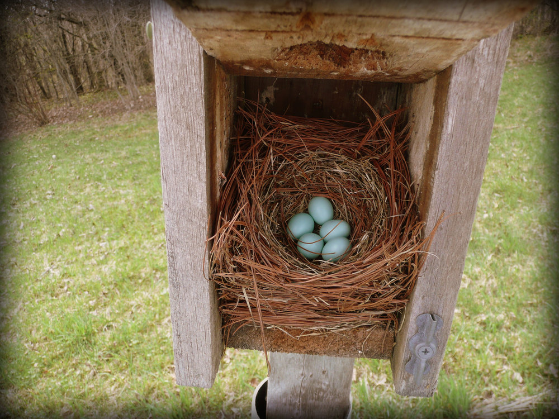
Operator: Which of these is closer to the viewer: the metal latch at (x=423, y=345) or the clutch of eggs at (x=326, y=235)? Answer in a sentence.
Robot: For the metal latch at (x=423, y=345) versus the clutch of eggs at (x=326, y=235), closer to the camera is the metal latch.
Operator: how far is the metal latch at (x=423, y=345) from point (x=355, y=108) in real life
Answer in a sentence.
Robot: A string stretched from point (x=355, y=108) to the metal latch at (x=423, y=345) would measure 16.5 centimeters.
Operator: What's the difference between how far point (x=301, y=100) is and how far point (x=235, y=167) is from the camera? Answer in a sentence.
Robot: Point (x=301, y=100) sits deeper in the scene than point (x=235, y=167), by 5.4 centimeters.
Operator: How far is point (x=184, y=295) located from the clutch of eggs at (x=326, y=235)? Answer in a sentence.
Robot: A string stretched from point (x=184, y=295) to the clutch of eggs at (x=326, y=235) would measure 10.8 centimeters.
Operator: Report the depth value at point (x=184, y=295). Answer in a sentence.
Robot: Seen from the camera, point (x=184, y=295) lies at a depth of 28.4 centimeters.
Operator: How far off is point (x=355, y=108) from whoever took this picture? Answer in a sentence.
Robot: Point (x=355, y=108) lies at roughly 35.3 centimeters from the camera.
